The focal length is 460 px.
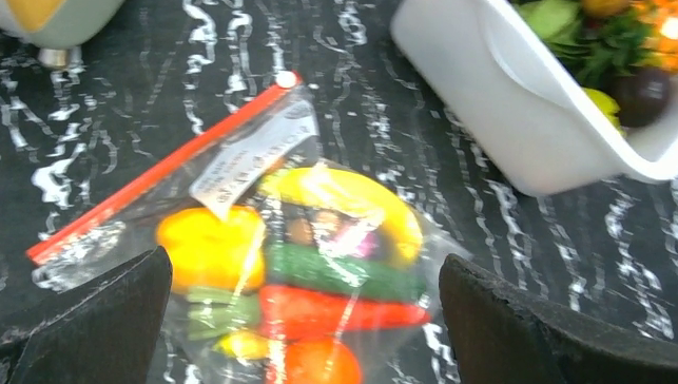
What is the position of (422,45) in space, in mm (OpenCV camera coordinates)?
(86, -153, 490)

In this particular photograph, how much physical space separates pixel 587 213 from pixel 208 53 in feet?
1.523

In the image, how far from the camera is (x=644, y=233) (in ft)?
1.892

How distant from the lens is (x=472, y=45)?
436mm

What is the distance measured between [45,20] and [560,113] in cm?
40.7

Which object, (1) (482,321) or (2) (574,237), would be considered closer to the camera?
(1) (482,321)

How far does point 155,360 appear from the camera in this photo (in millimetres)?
339

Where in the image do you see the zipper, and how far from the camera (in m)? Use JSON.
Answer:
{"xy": [160, 168], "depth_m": 0.384}

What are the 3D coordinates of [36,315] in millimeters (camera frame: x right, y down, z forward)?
(-61, 25, 87)

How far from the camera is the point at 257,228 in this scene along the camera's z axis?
32.6 cm

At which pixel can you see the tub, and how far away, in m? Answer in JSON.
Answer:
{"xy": [502, 107], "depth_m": 0.453}

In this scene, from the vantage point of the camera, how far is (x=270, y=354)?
12.67 inches

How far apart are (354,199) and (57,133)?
0.835ft

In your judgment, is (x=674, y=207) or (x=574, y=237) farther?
(x=674, y=207)

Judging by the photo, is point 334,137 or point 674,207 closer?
point 334,137

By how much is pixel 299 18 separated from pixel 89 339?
18.09 inches

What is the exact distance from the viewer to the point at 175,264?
319 millimetres

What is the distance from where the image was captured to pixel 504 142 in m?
0.483

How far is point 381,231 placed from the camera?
13.98 inches
